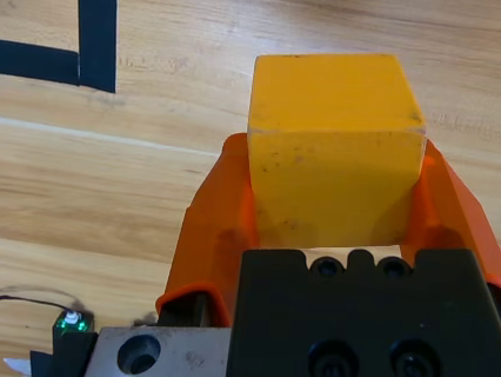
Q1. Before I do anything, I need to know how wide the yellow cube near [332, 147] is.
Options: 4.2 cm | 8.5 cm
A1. 4.2 cm

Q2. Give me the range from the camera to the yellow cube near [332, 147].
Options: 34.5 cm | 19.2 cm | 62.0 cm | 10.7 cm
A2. 10.7 cm

